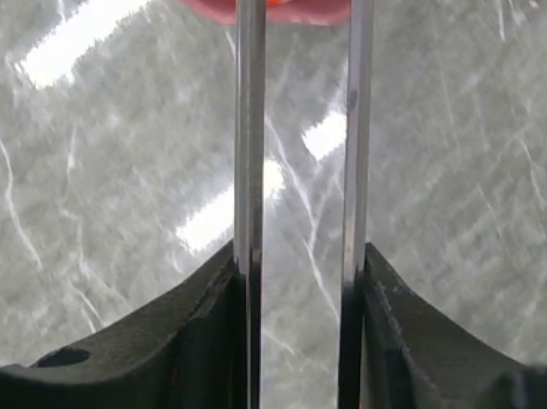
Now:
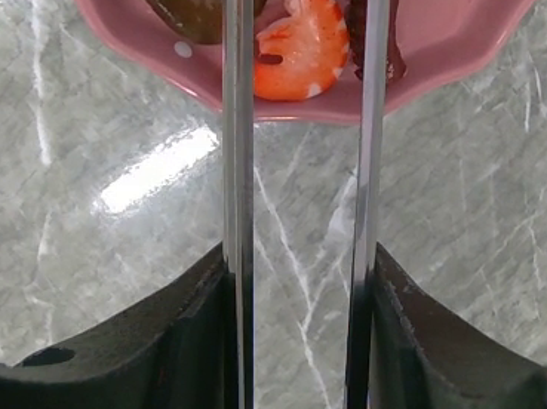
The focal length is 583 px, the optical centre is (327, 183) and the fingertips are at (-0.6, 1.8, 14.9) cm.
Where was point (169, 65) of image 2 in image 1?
out of view
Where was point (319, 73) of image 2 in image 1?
out of view
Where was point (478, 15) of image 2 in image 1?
out of view
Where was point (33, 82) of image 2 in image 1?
[56, 8]
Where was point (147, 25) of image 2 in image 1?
out of view
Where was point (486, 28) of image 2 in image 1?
out of view
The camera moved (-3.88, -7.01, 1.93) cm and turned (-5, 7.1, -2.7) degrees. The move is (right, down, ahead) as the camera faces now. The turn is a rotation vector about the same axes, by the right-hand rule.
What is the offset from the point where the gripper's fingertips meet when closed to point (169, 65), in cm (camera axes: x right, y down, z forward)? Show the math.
Match in image 1: out of view, so can't triangulate
Depth by eye ≈ 20.4 cm
Right of the camera = (x - centre x) * depth / focal length = (169 - 327) * 20.4 / 583 = -5.5 cm
Down from the camera = (y - centre y) * depth / focal length = (65 - 183) * 20.4 / 583 = -4.1 cm
From the fingertips = (right, down, depth) - fingertips = (-5.5, -4.1, 20.4) - (-0.6, 1.8, 14.9) = (-4.9, -5.9, 5.5) cm
Is that point where the fingertips would close? no
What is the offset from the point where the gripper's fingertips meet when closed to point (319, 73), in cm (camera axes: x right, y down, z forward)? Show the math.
Match in image 1: out of view, so can't triangulate
Depth by eye ≈ 21.8 cm
Right of the camera = (x - centre x) * depth / focal length = (319 - 327) * 21.8 / 583 = -0.3 cm
Down from the camera = (y - centre y) * depth / focal length = (73 - 183) * 21.8 / 583 = -4.1 cm
From the fingertips = (right, down, depth) - fingertips = (-0.3, -4.1, 21.8) - (-0.6, 1.8, 14.9) = (0.3, -5.9, 6.9) cm
Is that point where the fingertips would close? no
